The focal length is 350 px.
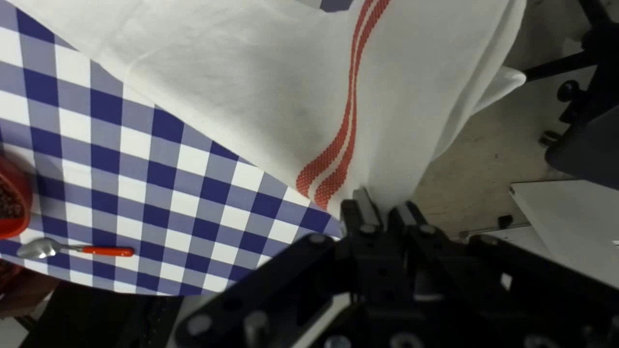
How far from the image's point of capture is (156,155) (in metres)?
0.512

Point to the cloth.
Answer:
(241, 81)

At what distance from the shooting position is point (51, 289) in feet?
4.848

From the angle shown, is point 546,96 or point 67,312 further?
point 67,312

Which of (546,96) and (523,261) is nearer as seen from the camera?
(523,261)

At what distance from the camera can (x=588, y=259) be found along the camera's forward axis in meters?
1.082

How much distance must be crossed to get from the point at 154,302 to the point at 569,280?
5.343 ft

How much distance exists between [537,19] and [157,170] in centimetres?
119.0

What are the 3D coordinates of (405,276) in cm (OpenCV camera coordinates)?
(2.6, 2.8, 9.6)

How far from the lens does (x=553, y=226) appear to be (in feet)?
3.984

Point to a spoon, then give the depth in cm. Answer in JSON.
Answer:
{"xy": [108, 251], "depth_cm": 63.1}

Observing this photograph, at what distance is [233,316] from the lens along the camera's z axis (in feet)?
0.281

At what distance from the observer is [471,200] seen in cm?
149.0

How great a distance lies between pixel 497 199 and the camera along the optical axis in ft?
4.856

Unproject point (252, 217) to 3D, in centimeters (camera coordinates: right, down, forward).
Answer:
(-9.1, 6.9, 57.4)

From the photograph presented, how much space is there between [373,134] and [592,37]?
916 mm

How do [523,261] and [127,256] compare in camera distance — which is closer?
[523,261]

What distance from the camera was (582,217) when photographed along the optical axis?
1235mm

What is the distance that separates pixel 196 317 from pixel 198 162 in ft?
1.491
